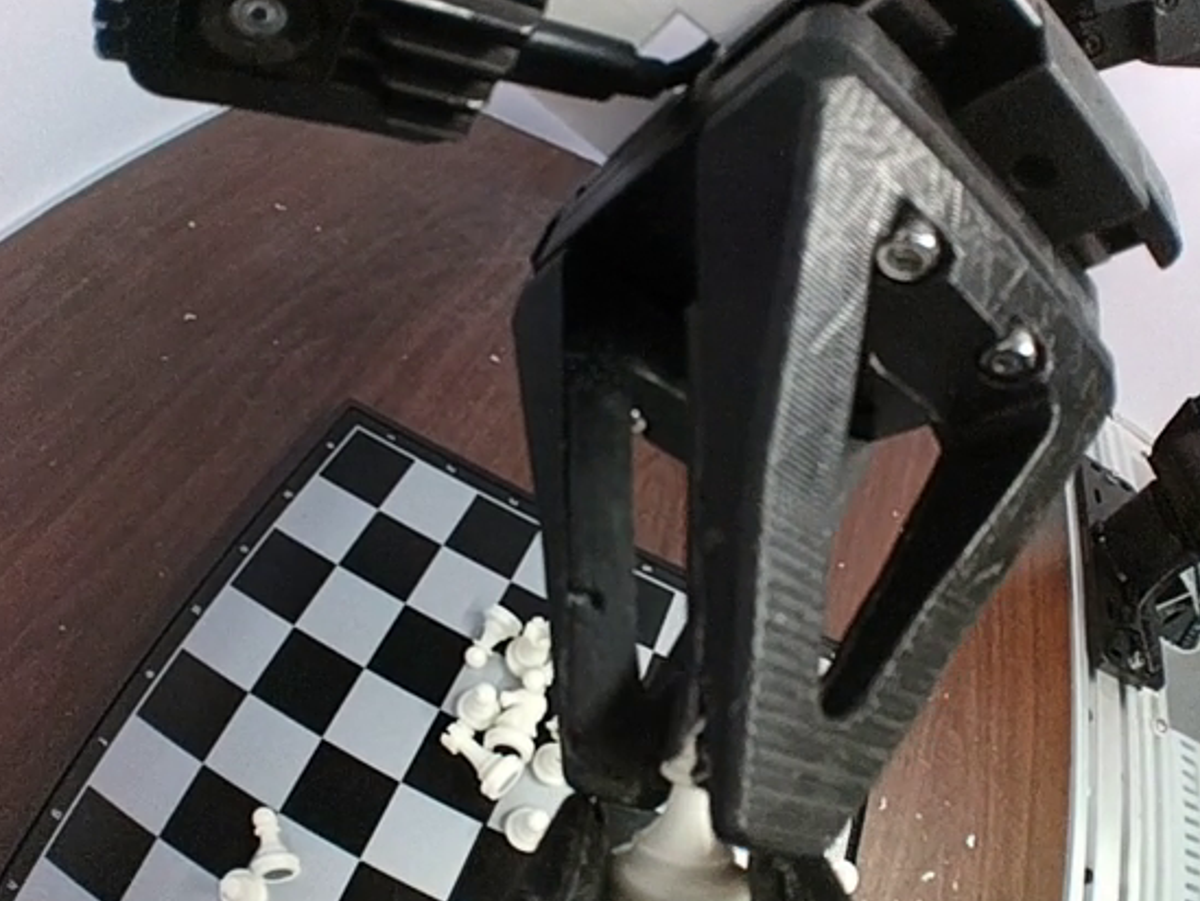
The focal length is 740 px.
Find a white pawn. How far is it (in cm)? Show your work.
Location: (503, 624)
Edge pixels: (465, 656), (512, 615)
Apparent size = √((512 − 465)² + (656 − 615)²) = 62 px
Actual size ≈ 2.3 cm
Distance = focal length × actual size ÷ apparent size = 740 × 2.3 ÷ 62 = 27.5 cm
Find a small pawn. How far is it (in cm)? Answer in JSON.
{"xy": [241, 886], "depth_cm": 17.5}
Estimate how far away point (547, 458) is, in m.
0.101
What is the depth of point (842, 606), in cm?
36.3
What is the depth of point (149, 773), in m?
0.190
